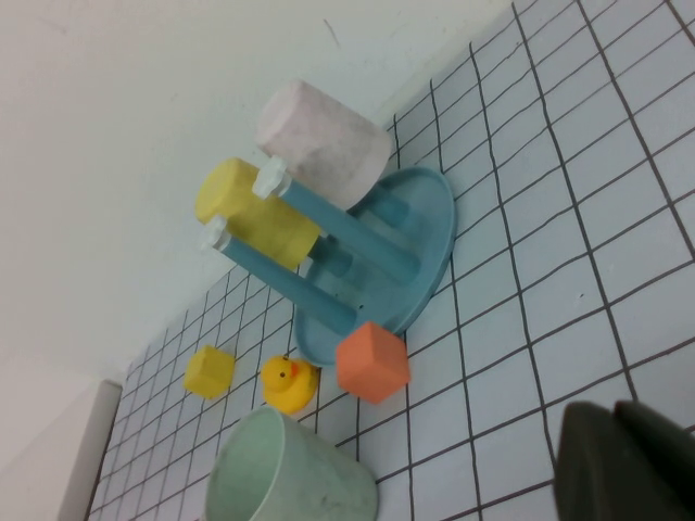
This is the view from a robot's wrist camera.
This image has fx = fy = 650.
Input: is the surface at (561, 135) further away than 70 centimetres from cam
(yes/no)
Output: No.
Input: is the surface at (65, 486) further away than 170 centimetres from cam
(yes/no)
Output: No.
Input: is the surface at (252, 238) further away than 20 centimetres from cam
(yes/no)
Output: Yes.
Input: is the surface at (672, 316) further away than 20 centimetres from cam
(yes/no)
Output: Yes.
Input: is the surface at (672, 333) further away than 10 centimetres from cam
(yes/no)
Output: Yes.
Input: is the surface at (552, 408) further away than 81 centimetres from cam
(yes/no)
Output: No.
